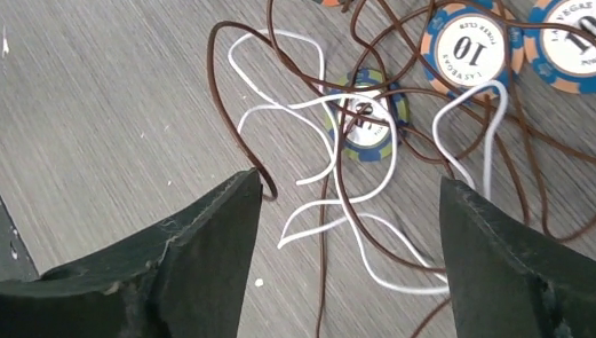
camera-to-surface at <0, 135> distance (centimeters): 41
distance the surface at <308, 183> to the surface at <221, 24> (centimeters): 9
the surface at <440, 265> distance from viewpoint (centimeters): 20
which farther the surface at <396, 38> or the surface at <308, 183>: surface at <308, 183>
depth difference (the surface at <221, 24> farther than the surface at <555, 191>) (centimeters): 8
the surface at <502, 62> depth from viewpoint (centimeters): 17
